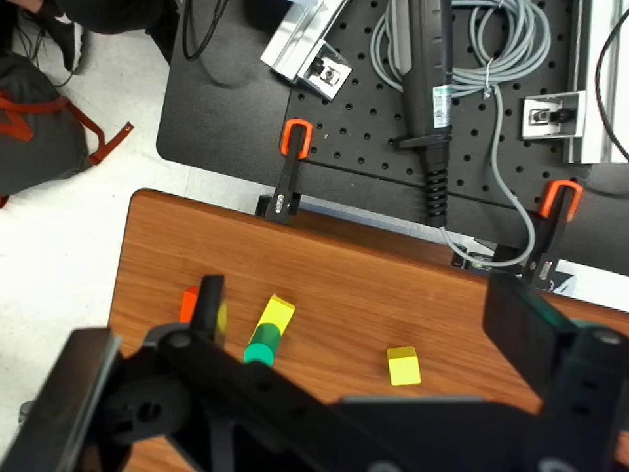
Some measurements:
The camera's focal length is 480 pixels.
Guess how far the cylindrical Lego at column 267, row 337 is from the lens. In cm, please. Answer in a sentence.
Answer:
Its depth is about 47.6 cm.
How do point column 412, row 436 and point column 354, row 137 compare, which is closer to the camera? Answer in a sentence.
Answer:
Point column 412, row 436 sits closer.
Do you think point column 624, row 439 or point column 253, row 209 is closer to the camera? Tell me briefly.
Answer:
Point column 624, row 439, it seems.
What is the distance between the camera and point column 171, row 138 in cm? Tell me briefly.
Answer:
54.2 cm, roughly.
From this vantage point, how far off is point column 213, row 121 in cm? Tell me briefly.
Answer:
Somewhere near 53.2 cm.
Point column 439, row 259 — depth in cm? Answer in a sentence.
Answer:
It's 63.9 cm away.
